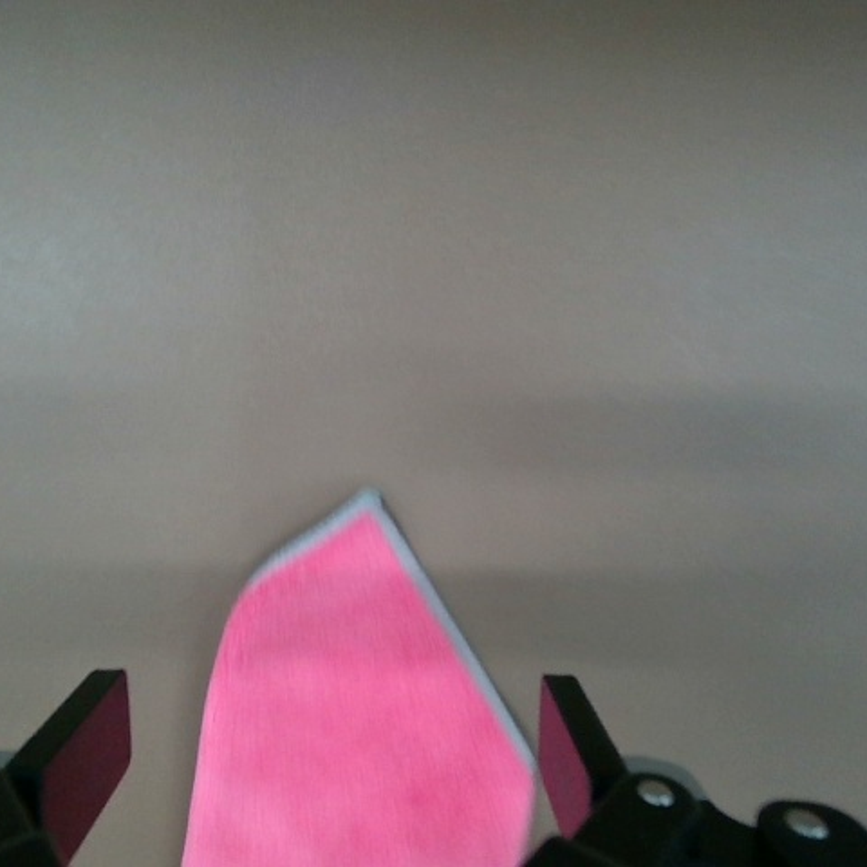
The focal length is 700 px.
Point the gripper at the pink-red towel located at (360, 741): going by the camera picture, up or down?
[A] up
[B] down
B
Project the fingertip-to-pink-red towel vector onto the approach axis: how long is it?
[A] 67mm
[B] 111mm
B
